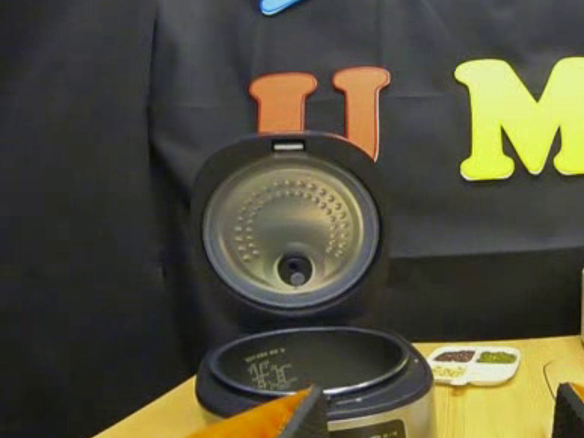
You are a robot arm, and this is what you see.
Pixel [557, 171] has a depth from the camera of 87.1 centimetres.
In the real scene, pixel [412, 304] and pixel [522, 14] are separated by 76.2 centimetres, point to point.
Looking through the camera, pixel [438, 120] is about 94.9 centimetres away.
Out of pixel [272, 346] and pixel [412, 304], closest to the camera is pixel [272, 346].
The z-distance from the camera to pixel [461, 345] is 86.4 centimetres.
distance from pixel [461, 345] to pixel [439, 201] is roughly 33.6 centimetres
